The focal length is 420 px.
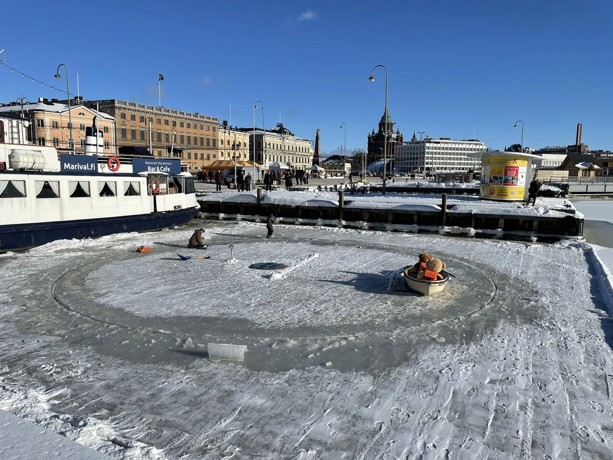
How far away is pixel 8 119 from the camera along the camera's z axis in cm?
2183

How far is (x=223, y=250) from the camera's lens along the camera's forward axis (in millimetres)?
17469

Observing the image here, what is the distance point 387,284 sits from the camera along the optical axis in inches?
493

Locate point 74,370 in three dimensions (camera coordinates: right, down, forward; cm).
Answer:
(-391, 237, 714)

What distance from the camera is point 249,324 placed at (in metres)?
9.25

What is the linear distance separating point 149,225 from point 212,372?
17.1 m

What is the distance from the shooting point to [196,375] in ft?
23.0

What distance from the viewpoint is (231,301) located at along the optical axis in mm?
10742

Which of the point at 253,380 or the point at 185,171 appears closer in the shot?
the point at 253,380

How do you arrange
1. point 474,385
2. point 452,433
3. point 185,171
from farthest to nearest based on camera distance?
point 185,171, point 474,385, point 452,433

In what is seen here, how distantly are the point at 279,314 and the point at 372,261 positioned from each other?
21.5 feet

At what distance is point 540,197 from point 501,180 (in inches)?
315

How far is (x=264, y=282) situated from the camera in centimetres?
1255

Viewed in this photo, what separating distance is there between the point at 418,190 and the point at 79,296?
41.0 m

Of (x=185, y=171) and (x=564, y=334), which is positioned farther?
(x=185, y=171)

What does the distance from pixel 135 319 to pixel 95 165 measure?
45.2 ft

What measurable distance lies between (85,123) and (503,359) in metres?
71.9

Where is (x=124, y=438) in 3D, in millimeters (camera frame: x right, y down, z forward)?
(-2262, 2592, 5270)

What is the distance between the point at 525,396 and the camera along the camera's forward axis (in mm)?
6438

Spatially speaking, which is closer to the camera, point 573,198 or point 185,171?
point 185,171

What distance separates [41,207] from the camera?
696 inches

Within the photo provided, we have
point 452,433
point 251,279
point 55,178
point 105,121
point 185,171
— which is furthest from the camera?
point 105,121

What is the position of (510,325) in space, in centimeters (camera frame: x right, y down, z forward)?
(449, 211, 933)
